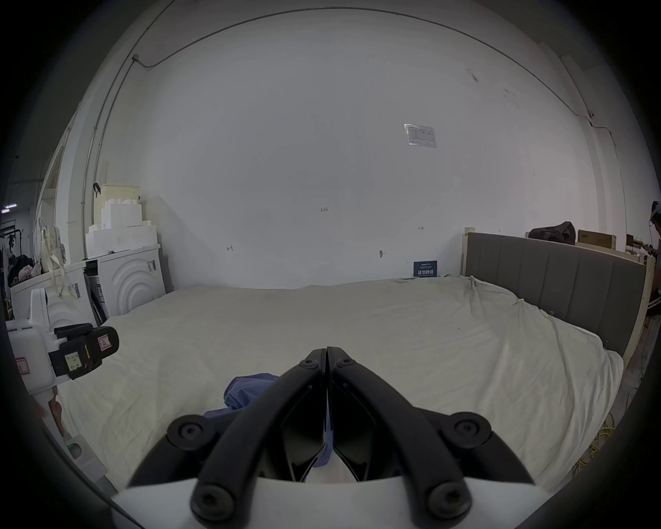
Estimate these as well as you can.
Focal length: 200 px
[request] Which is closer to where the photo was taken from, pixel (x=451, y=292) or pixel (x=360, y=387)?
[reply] pixel (x=360, y=387)
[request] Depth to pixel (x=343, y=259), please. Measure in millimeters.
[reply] 1185 mm
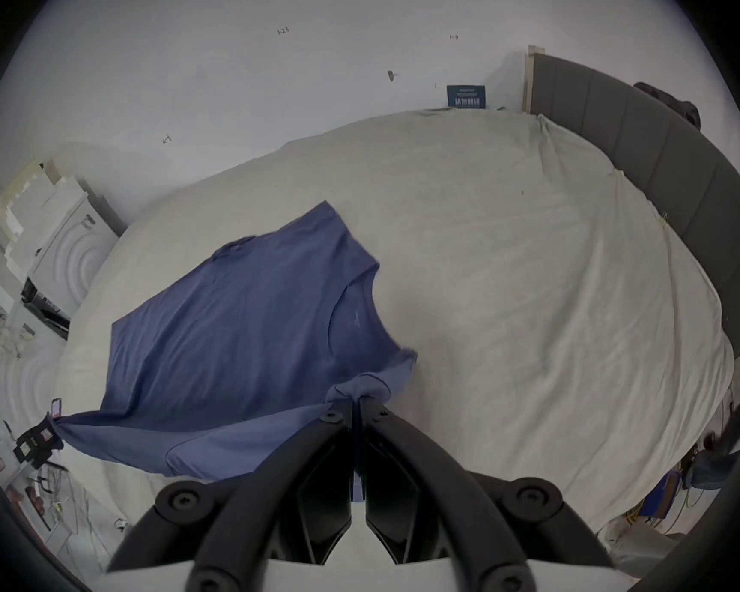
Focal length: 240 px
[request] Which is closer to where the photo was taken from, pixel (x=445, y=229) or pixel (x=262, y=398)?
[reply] pixel (x=262, y=398)
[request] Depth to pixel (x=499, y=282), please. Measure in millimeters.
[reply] 311 mm
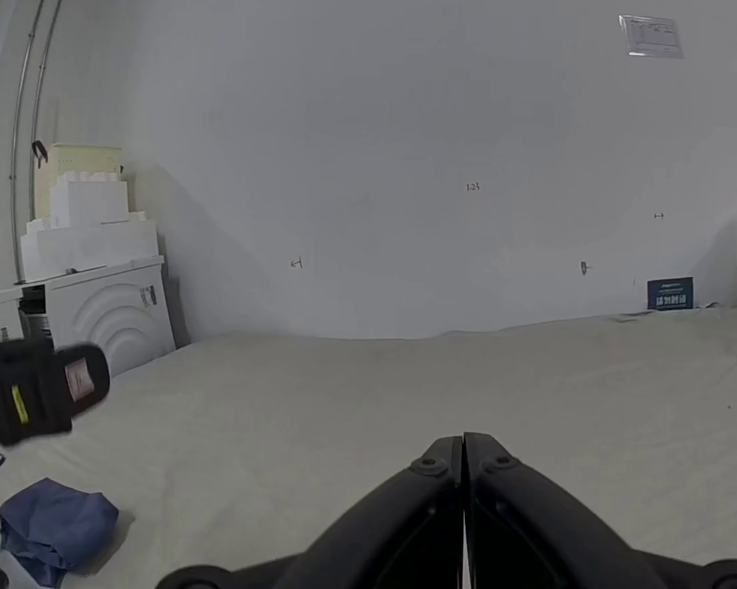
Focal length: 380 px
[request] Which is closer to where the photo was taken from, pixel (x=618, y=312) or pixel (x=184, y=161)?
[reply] pixel (x=618, y=312)
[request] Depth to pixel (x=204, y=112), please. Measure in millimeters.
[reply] 1393 mm
